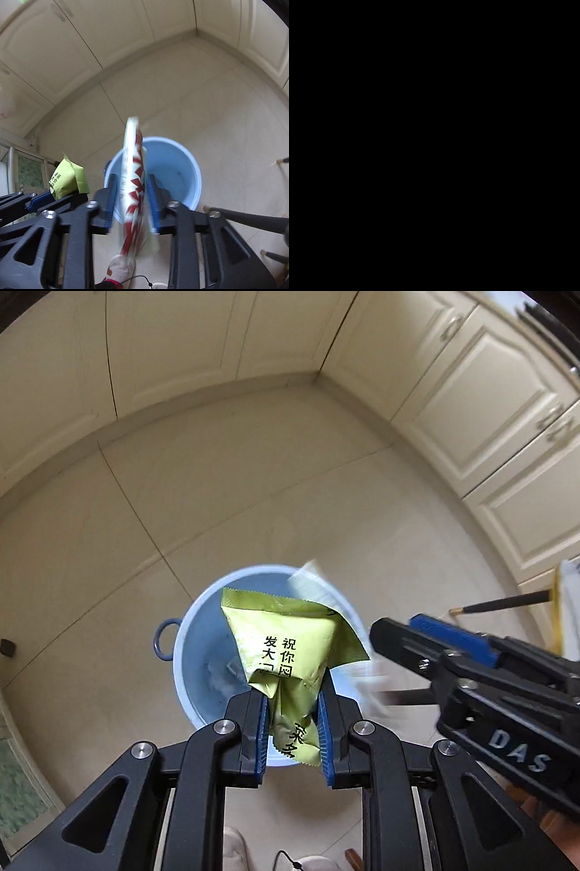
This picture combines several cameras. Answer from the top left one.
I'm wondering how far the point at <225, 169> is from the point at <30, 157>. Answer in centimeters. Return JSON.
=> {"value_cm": 89.9}
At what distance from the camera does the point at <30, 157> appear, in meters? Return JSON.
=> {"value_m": 0.506}
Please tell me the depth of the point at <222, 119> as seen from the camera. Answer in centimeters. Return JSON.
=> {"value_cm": 56.8}
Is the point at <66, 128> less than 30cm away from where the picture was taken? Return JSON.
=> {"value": false}
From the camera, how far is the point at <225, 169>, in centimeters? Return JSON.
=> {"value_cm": 49.7}
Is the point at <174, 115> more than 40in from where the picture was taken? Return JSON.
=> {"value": false}
